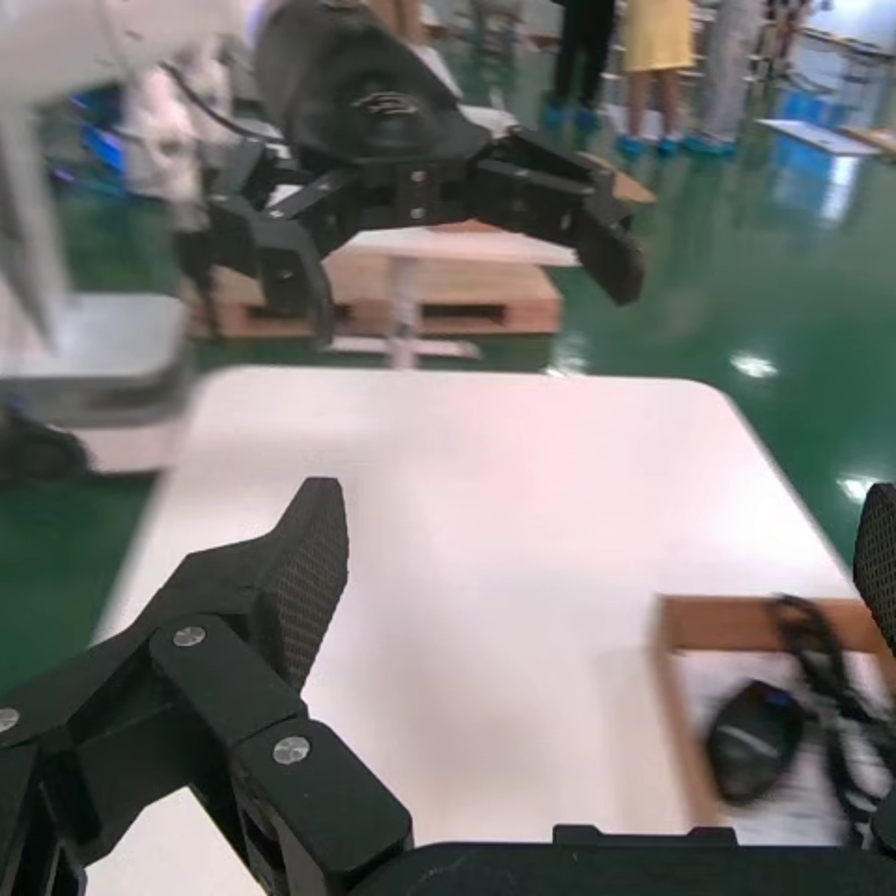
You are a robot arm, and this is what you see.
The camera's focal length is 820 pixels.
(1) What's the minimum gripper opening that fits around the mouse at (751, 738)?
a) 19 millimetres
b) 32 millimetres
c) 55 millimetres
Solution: c) 55 millimetres
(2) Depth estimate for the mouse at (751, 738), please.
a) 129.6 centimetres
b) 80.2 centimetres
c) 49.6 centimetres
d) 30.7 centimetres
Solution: c) 49.6 centimetres
